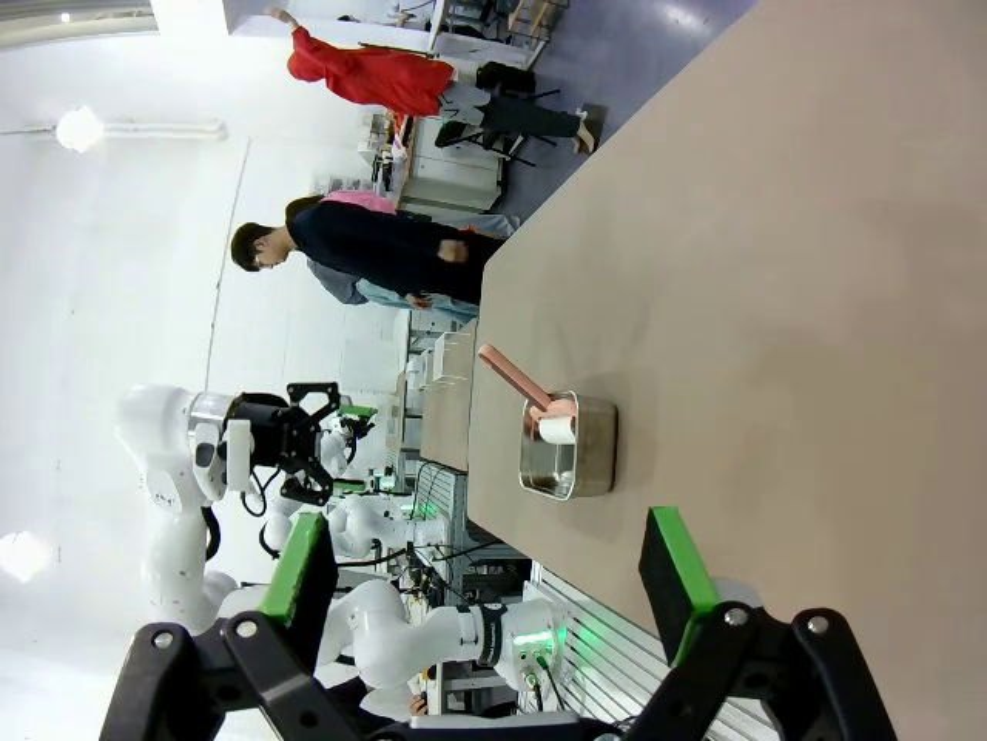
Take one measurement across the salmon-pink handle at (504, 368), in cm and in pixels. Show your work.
Actual span ~ 10.9 cm
Opposite edges: (480, 347), (548, 405)
Apparent span = sqrt((548 - 480)**2 + (405 - 347)**2) = 89 px
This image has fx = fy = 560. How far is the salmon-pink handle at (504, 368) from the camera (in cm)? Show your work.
Depth = focal length * actual span / apparent span = 560 * 10.9 / 89 = 68.6 cm
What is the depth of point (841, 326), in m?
0.335
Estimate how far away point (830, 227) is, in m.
0.345
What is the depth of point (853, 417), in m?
0.319
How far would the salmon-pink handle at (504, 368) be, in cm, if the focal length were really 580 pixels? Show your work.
Depth = focal length * actual span / apparent span = 580 * 10.9 / 89 = 71.0 cm
